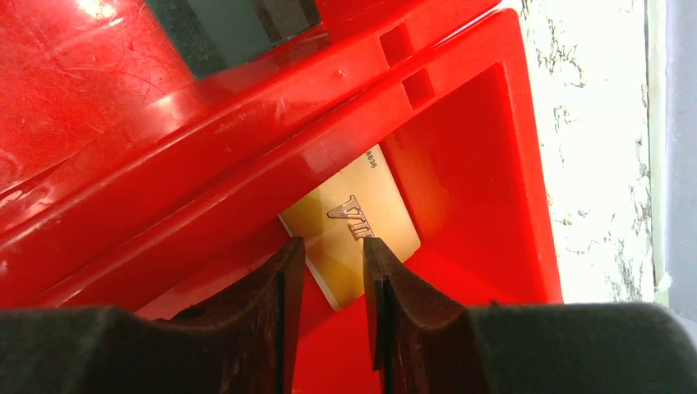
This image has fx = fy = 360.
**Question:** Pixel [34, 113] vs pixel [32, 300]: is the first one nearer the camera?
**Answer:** No.

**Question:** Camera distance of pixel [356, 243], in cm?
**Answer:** Estimated at 17.4 cm.

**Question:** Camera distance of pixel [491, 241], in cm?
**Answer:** 13.6 cm or so.

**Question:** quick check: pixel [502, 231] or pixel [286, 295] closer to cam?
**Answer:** Pixel [286, 295] is closer.

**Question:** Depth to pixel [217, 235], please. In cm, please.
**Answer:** Somewhere near 7.4 cm.

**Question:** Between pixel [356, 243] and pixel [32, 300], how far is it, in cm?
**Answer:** ~12.5 cm

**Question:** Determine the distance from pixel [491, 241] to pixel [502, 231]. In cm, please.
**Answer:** Just about 1.0 cm.

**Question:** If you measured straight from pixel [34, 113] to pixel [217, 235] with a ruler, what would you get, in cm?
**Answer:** Close to 8.2 cm.

